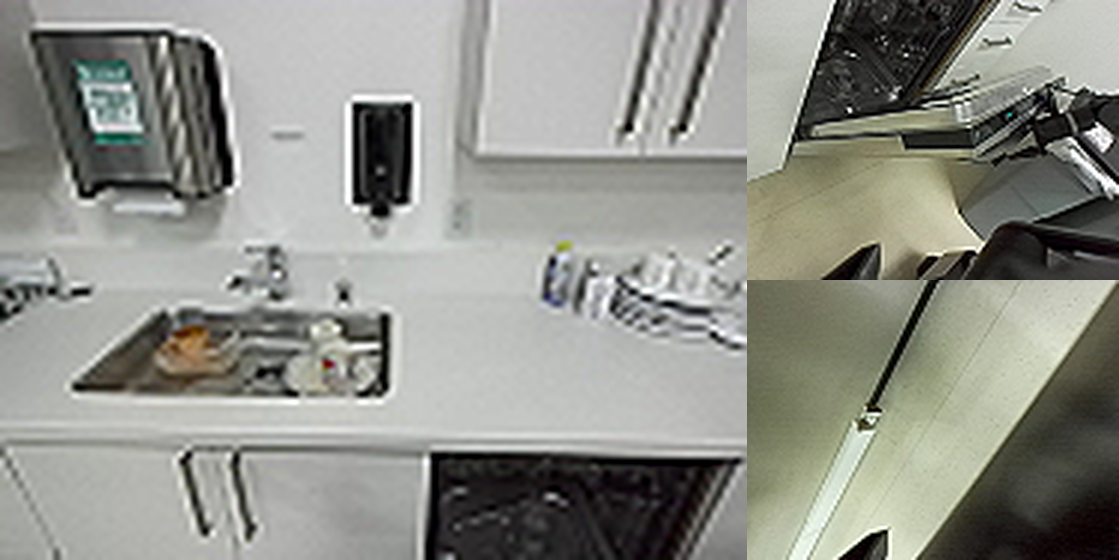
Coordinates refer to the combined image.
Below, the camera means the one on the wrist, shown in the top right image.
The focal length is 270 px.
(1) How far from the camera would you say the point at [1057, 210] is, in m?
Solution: 0.996
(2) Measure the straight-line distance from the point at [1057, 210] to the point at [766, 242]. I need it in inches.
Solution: 38.6
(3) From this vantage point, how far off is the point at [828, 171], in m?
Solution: 1.057
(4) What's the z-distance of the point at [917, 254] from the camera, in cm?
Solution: 106.1
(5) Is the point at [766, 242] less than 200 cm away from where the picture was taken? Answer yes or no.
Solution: Yes.
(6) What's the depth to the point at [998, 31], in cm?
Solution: 102.5
